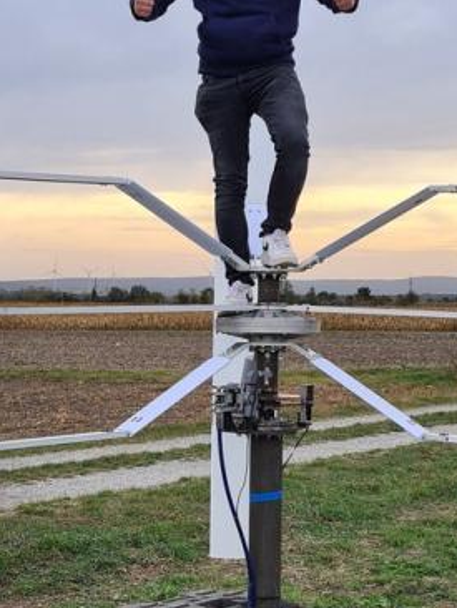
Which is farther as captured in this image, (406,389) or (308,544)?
(406,389)

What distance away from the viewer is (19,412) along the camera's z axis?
16.8 metres

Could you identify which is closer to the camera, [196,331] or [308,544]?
[308,544]

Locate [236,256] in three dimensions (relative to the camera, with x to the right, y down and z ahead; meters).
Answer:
(0.03, -0.19, 4.96)

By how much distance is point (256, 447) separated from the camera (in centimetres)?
476

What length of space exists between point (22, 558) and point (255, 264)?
3758 millimetres

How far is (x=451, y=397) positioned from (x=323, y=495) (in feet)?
30.7

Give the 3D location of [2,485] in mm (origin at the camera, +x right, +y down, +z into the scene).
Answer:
(-2062, 1662, 10958)

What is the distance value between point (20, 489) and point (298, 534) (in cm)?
298

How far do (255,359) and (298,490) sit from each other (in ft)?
19.2

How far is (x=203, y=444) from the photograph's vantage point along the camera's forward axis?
45.7ft

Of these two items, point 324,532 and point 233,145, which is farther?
point 324,532

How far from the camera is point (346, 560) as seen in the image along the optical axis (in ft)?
26.5

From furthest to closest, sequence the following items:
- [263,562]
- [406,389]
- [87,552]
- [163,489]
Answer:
[406,389] > [163,489] > [87,552] > [263,562]

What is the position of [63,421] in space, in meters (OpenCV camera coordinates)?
(-2.16, 1.54, 15.81)

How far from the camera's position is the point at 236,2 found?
4.85m

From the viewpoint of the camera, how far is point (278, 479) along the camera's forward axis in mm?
4767

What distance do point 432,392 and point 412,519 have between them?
10785 mm

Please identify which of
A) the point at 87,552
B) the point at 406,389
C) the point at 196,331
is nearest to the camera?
the point at 87,552

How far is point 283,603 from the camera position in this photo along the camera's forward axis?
5.06 m

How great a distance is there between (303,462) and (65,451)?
2.81m

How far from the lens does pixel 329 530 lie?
29.8ft

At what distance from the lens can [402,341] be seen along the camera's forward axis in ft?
143
